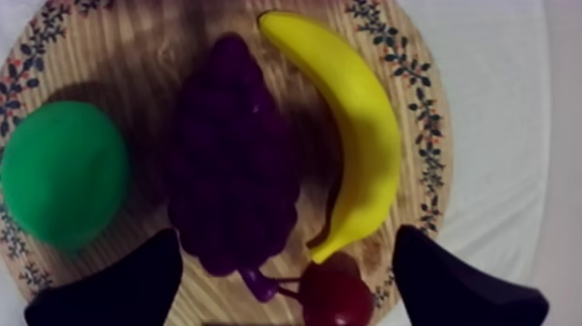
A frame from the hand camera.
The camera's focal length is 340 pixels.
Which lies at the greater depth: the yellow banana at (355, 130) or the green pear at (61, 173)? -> the yellow banana
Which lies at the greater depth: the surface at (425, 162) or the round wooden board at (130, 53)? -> the surface at (425, 162)
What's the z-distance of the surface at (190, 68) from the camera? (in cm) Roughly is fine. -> 15 cm
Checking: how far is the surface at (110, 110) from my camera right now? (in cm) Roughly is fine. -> 14 cm
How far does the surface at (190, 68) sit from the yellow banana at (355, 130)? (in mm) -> 82 mm
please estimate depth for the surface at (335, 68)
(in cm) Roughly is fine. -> 14 cm
